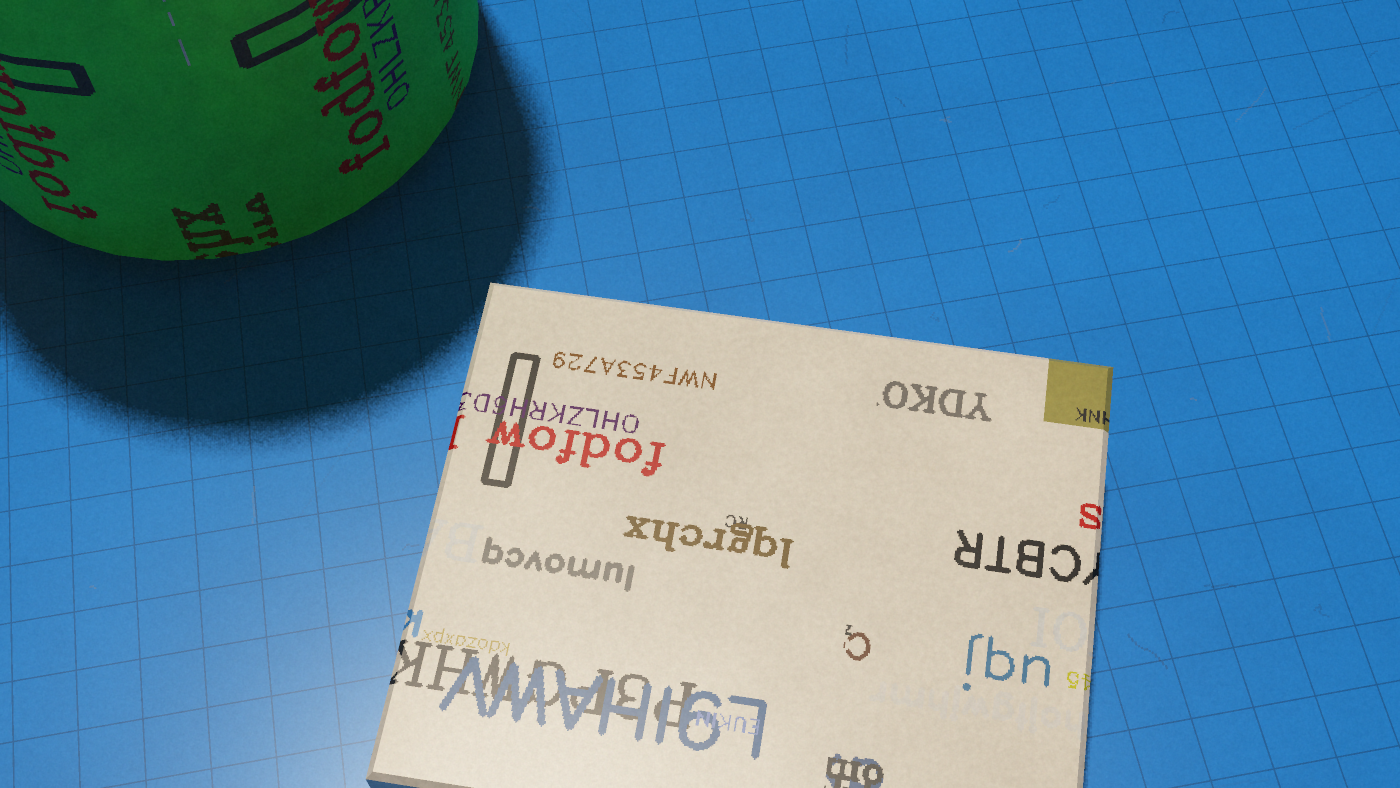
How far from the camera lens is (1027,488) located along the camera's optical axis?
243 mm

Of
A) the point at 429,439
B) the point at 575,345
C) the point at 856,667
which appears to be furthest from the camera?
the point at 429,439

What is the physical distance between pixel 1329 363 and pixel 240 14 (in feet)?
0.53

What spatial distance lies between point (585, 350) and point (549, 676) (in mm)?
45

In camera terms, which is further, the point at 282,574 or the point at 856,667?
the point at 282,574

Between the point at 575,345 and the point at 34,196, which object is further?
the point at 34,196

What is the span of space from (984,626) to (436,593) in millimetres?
67

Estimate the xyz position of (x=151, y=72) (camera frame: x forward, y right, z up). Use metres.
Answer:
(0.247, -0.070, 0.041)

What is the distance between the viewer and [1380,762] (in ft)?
0.83

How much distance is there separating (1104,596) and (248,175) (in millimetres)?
132

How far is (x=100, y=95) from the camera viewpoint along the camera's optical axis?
0.820 ft

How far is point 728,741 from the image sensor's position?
0.749 feet

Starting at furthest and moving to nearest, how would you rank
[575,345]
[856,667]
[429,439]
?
[429,439], [575,345], [856,667]

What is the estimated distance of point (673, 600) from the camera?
237mm

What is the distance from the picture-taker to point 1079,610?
23.6 cm

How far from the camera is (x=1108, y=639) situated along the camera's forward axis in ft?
0.86

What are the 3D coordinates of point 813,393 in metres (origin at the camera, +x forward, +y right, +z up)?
(0.250, 0.015, 0.000)

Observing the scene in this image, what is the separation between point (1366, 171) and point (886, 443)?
0.10 m

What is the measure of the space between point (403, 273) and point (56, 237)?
0.05m

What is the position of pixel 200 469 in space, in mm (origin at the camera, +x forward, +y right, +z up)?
(276, -71, -11)

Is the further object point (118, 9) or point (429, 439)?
point (429, 439)

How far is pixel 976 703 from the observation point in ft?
0.76

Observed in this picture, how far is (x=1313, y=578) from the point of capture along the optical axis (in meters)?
0.27
